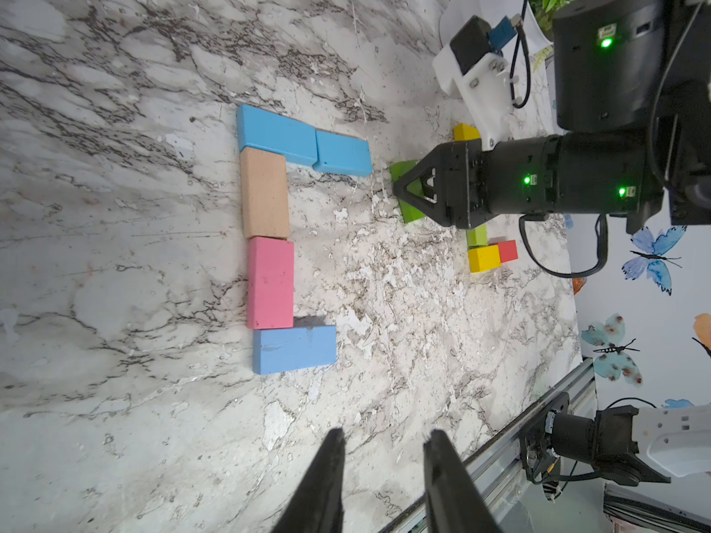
Operator: which one closer to camera, the spot at pixel (112, 165) or the spot at pixel (312, 149)?
Robot: The spot at pixel (112, 165)
Operator: What depth would a depth sensor at the camera report for the spot at pixel (537, 391)?
Robot: 0.48 metres
Operator: The spot at pixel (312, 149) is how far from the spot at pixel (287, 260)?
Robot: 0.09 metres
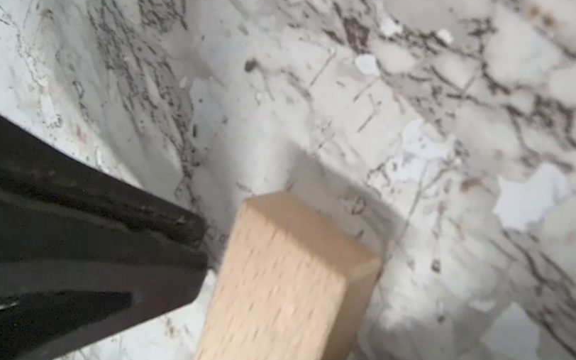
Operator: which one closer to camera, the spot at pixel (415, 51) or the spot at pixel (133, 214)?
Robot: The spot at pixel (415, 51)
Operator: What depth would a depth sensor at the camera report for the spot at pixel (150, 334)?
Robot: 0.15 metres
Operator: The spot at pixel (133, 214) is how far from the spot at pixel (268, 115)?
Robot: 0.04 metres
